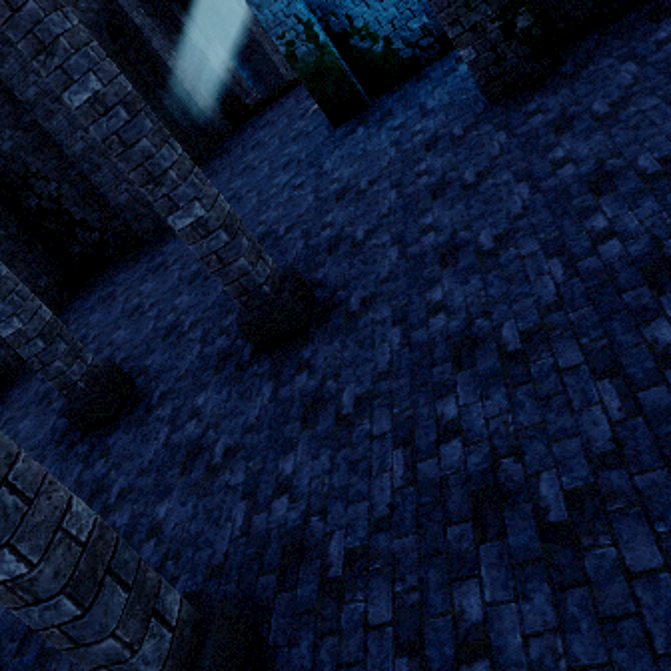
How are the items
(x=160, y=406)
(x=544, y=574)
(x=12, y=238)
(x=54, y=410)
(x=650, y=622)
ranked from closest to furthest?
(x=650, y=622), (x=544, y=574), (x=160, y=406), (x=54, y=410), (x=12, y=238)

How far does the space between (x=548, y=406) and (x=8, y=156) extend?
1332 centimetres

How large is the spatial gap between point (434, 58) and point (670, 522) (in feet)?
32.9

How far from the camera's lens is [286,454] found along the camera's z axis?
586 cm

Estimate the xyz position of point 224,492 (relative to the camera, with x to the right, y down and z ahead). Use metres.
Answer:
(-1.05, 1.38, 5.97)

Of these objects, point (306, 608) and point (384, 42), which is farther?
point (384, 42)

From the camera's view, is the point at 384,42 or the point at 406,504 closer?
the point at 406,504

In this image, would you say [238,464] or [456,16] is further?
[456,16]

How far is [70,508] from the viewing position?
3.59m

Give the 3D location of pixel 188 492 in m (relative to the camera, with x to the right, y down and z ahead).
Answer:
(-1.46, 1.47, 6.28)

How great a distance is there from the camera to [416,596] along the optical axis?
166 inches

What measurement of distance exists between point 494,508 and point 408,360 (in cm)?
176

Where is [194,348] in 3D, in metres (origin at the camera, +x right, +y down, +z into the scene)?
(-1.96, 0.15, 8.62)

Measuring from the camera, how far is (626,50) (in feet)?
25.4

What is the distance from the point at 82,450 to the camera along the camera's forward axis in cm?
831

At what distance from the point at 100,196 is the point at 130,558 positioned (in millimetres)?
11841

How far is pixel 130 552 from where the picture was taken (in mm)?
3899

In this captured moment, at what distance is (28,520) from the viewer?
10.9ft

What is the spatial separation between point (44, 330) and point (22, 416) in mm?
3639

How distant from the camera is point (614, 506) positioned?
3957mm

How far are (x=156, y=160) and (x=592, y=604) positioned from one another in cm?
493

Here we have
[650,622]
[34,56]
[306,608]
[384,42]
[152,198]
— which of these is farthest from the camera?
[384,42]

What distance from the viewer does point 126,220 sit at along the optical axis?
1399 centimetres
